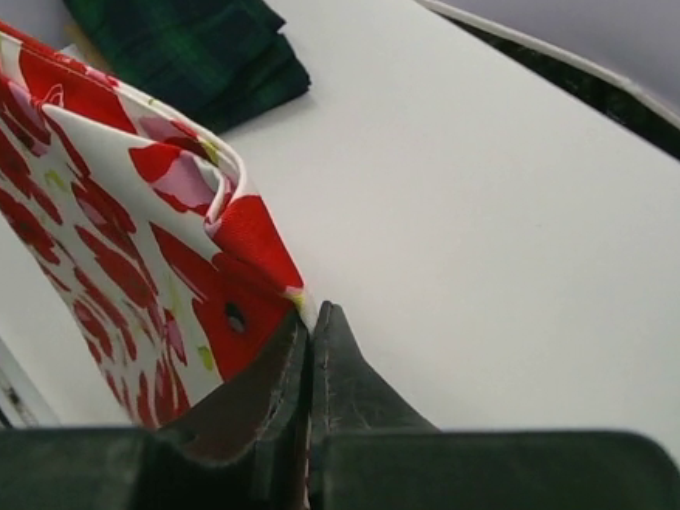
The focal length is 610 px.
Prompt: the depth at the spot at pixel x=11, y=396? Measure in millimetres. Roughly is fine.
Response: 581 mm.

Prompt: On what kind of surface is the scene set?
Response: A plain white tabletop.

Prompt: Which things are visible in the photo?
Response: A floral-patterned fabric item, a folded dark plaid cloth, a white surface and a dark gripper are visible.

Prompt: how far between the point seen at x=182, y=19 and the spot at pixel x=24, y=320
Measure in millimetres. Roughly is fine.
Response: 378 mm.

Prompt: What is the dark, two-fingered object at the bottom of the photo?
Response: It is a gripper.

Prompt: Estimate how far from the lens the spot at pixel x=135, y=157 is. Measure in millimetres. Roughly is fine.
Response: 162 mm.

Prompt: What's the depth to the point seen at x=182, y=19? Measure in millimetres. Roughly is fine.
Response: 708 mm.

